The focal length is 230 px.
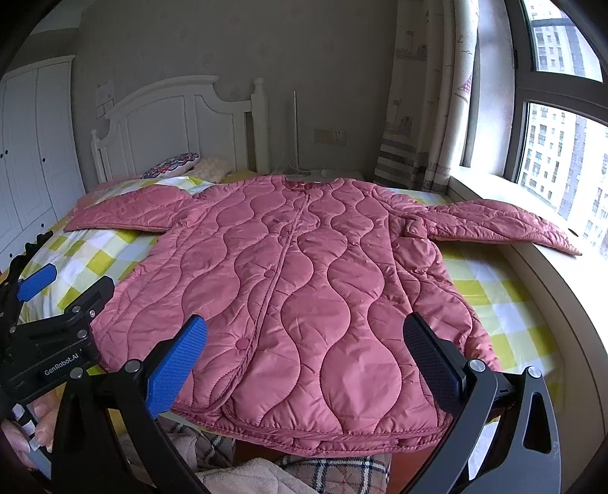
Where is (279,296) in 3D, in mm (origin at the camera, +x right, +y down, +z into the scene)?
(-26, 59, 293)

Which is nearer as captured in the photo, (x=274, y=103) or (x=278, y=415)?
(x=278, y=415)

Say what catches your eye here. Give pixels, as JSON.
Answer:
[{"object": "window sill", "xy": [532, 266]}]

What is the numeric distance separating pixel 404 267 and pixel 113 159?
2363 millimetres

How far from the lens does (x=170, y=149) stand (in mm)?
1460

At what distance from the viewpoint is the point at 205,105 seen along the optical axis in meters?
1.281

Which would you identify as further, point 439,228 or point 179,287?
point 439,228

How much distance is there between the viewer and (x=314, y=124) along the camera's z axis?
131.2 centimetres

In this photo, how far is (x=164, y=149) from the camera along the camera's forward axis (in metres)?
1.463

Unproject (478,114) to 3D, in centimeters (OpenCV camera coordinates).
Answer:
(84.9, -64.1, 72.1)

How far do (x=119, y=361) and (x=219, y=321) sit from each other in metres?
0.150

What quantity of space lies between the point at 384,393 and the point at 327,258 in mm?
220

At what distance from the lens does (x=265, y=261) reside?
354 millimetres

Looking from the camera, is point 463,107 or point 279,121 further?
point 279,121

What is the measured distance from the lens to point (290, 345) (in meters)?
0.233

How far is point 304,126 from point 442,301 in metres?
1.360

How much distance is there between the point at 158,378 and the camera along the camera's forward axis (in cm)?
6.1

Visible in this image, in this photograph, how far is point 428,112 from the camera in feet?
2.294
